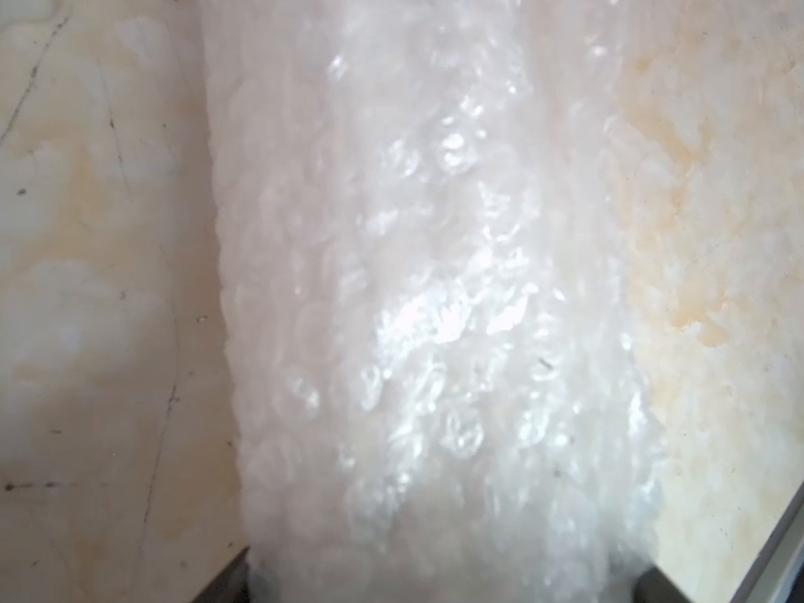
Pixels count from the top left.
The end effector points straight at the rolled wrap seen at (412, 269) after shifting 0.1 in to the left and 2.5 in up.
